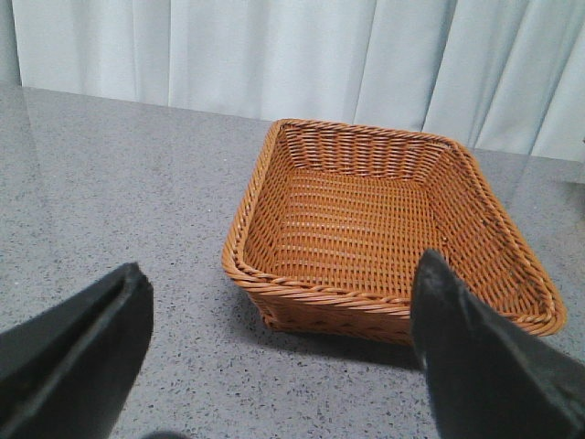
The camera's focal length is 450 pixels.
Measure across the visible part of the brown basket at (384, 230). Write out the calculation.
Actual size ~ 24.6 cm
Edge pixels: (234, 218), (532, 250)
Apparent size = sqrt((532 - 234)**2 + (250 - 218)**2) = 300 px
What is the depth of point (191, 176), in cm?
56.1
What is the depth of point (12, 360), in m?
0.066
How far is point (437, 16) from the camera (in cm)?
66.6
